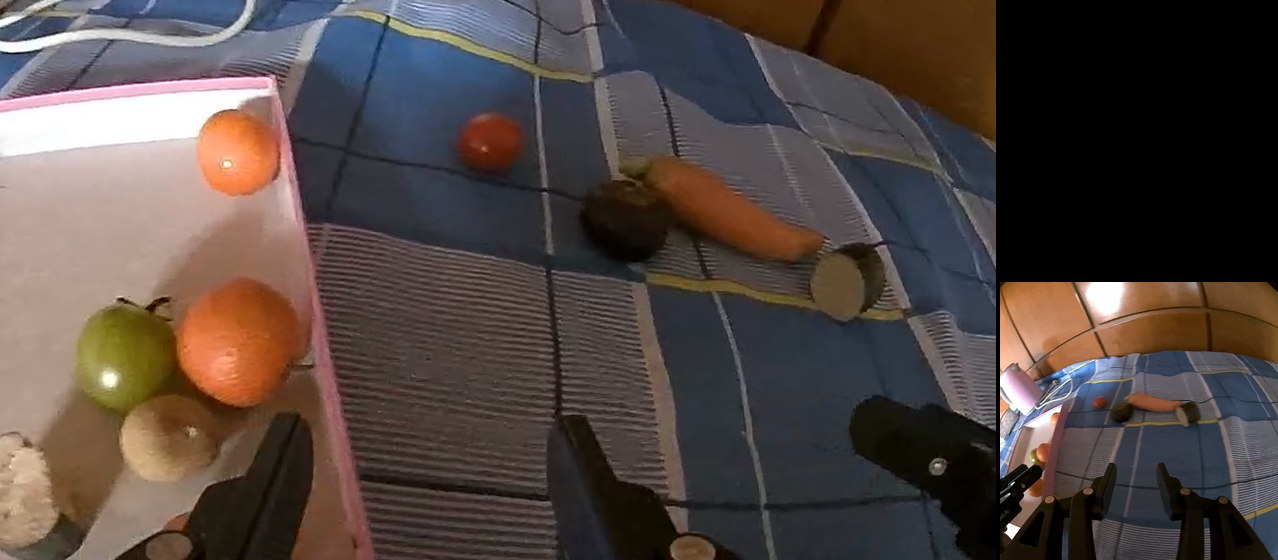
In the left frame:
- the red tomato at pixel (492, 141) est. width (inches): 1.2
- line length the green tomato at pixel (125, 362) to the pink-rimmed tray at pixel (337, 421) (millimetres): 64
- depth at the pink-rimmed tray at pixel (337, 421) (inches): 6.3
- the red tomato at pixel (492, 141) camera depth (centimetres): 28.5
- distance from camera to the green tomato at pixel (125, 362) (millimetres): 163
